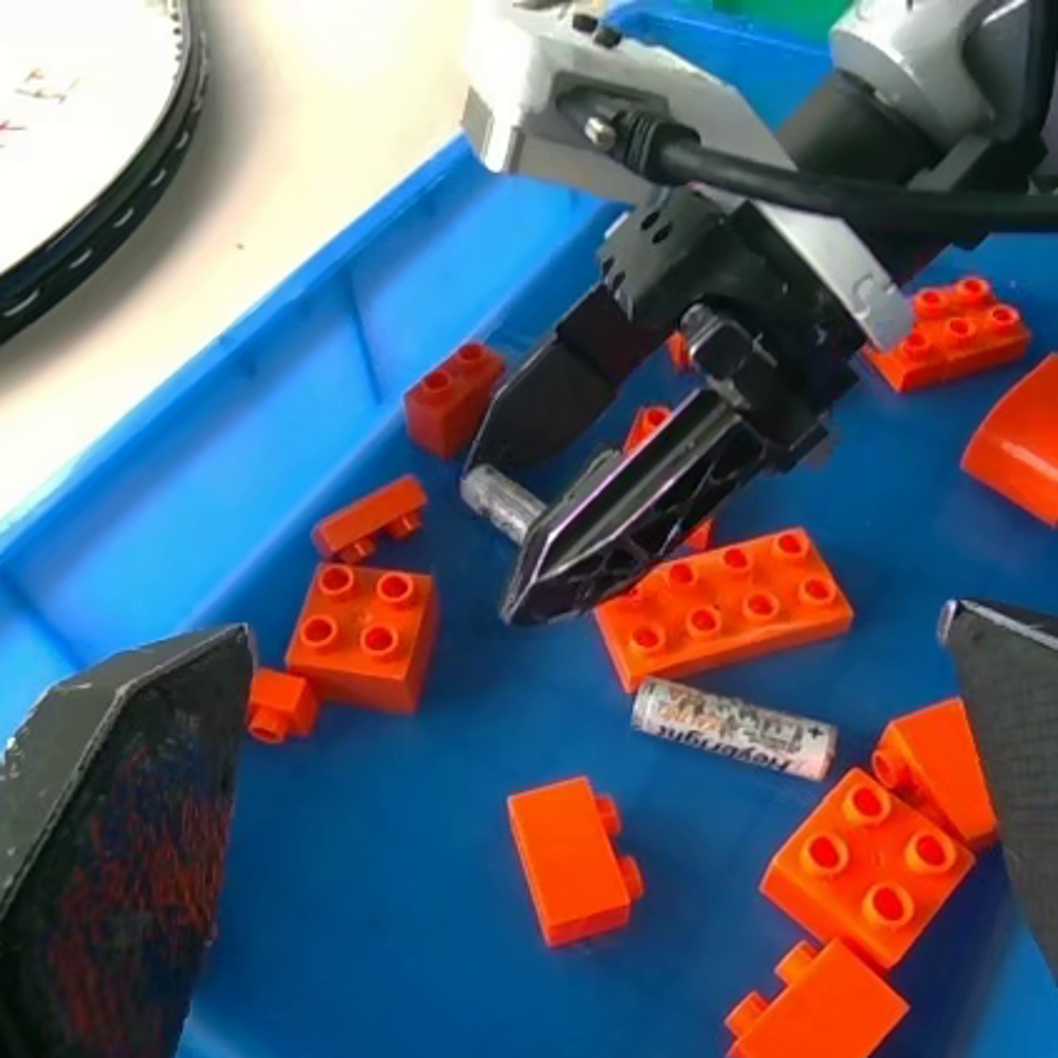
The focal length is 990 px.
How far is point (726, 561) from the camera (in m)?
0.249
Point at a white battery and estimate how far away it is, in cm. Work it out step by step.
Location: (744, 731)
Endpoints: (637, 703), (833, 755)
Apparent size = sqrt((833 - 637)^2 + (755 - 703)^2) = 203 px
Real size: about 4.4 cm
Depth = focal length * real size / apparent size = 990 * 4.4 / 203 = 21.5 cm
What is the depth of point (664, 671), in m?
0.236
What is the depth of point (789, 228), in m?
0.179
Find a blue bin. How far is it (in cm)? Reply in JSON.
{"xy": [393, 1044], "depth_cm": 19.4}
